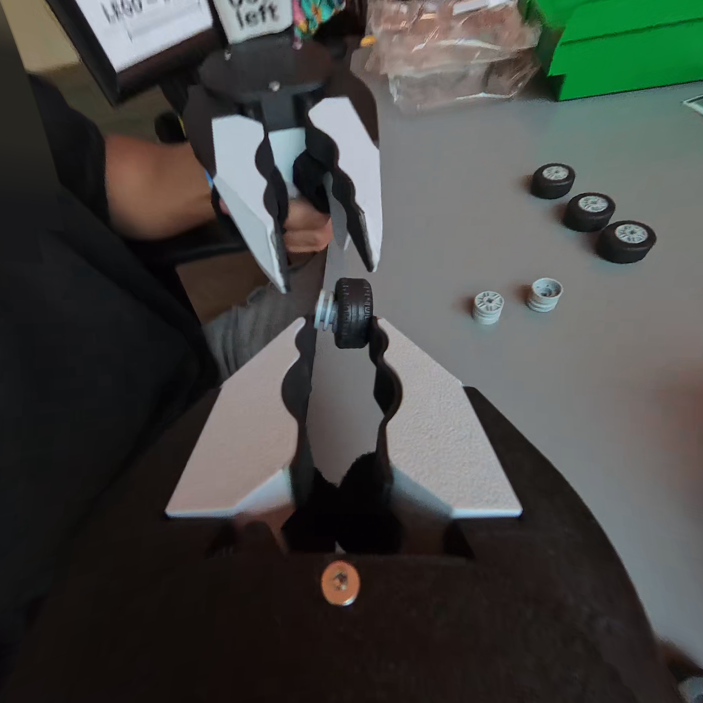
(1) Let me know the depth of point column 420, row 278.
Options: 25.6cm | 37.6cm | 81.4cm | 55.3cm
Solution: 25.6cm
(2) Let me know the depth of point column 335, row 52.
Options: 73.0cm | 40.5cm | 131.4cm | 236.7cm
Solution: 73.0cm
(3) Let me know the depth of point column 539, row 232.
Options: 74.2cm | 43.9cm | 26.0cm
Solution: 26.0cm
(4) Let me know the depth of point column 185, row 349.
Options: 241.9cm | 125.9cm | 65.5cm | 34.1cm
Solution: 34.1cm
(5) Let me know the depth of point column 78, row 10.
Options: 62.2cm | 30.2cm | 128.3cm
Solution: 30.2cm
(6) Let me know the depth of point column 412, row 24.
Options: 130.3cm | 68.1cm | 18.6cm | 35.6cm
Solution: 35.6cm
